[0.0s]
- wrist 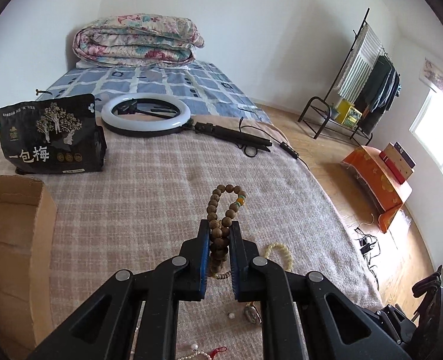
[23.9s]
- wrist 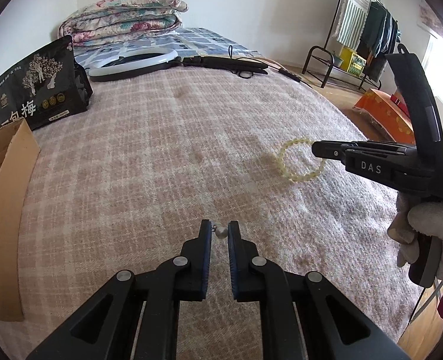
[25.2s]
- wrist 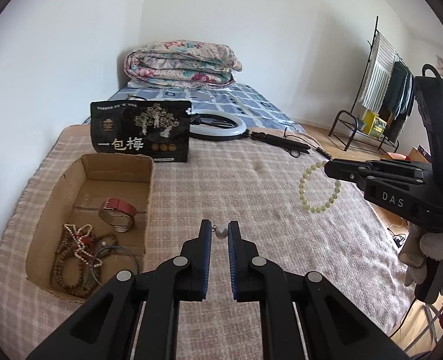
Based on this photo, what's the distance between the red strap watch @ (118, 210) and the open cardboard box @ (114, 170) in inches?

Approximately 5.2 inches.

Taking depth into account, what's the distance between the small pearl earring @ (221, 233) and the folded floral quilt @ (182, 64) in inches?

Approximately 44.6 inches.

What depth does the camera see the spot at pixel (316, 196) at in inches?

Approximately 16.2 inches.

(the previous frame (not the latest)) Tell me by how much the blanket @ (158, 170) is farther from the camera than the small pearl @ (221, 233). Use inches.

Approximately 1.3 inches.

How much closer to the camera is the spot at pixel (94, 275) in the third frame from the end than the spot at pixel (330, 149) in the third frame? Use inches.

54.9 inches.

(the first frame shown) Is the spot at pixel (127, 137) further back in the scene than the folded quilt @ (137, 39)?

No.

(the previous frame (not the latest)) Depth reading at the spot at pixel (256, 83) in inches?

Approximately 14.0 inches.

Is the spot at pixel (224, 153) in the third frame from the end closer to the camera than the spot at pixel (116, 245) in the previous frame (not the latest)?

No.

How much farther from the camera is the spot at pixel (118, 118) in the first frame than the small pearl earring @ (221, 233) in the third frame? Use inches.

8.8 inches.

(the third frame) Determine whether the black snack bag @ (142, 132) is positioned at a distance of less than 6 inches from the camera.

No.

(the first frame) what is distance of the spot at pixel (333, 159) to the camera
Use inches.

Approximately 60.0 inches.

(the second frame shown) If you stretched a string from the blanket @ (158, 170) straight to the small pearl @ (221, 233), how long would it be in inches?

Approximately 3.6 inches.

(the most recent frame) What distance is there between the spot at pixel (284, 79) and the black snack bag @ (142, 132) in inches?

Approximately 67.6 inches.

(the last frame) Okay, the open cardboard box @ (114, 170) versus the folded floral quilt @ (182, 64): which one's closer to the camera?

The open cardboard box.

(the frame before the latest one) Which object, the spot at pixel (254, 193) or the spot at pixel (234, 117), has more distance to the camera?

The spot at pixel (234, 117).

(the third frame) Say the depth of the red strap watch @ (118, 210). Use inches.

Approximately 8.8 inches.

